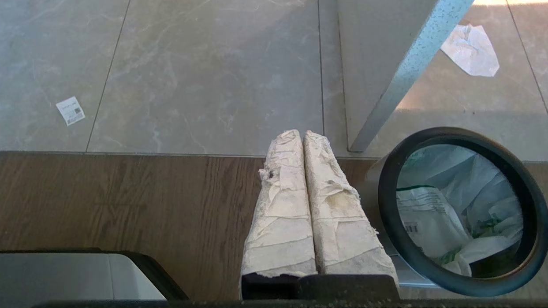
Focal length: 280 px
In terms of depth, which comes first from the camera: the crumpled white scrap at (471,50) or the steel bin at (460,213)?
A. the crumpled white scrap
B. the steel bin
B
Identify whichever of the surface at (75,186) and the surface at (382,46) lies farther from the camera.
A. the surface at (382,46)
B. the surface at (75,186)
B
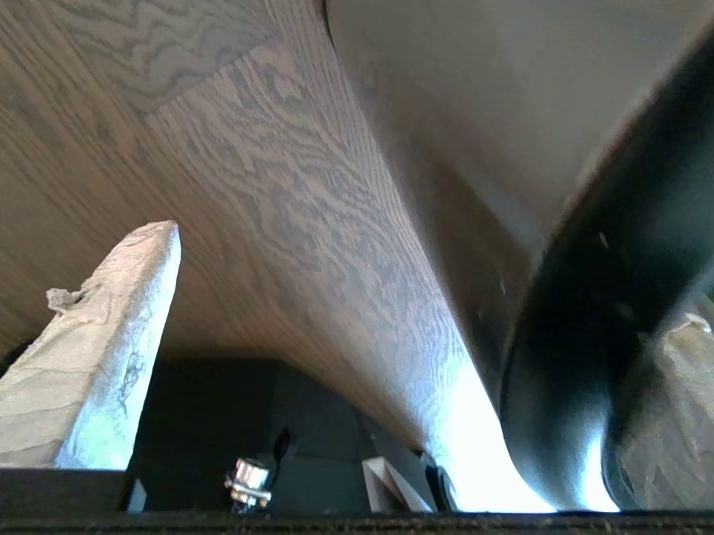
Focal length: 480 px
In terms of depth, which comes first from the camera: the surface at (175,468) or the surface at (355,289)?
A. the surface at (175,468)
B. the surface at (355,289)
A
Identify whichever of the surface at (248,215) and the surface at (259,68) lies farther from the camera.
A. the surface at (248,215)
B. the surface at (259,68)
A
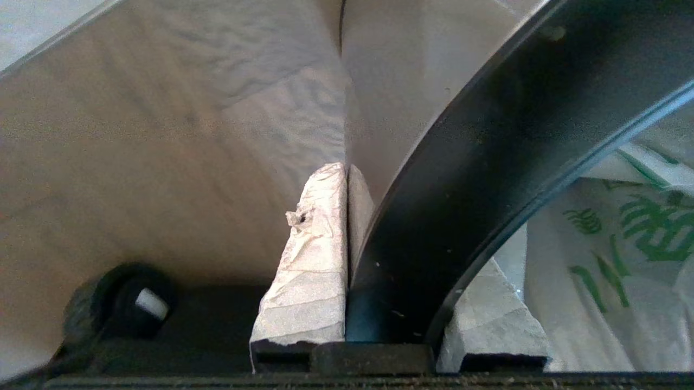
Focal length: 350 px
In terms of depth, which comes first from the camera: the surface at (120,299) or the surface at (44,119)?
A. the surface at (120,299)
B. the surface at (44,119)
B
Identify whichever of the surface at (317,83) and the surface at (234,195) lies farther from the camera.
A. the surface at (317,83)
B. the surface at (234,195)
B
